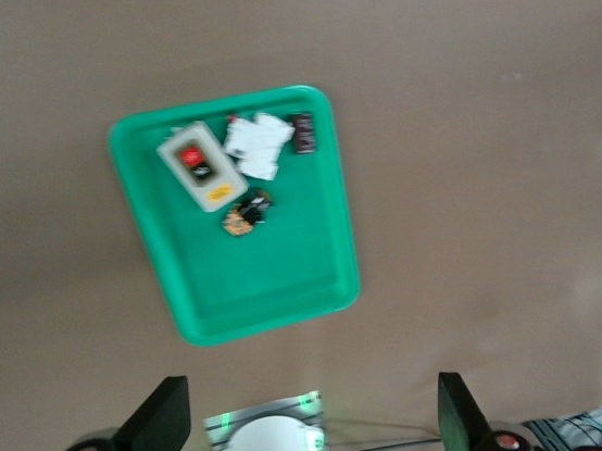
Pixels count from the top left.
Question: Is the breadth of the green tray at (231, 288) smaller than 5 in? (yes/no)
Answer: No

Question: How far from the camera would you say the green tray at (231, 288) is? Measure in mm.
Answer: 615 mm

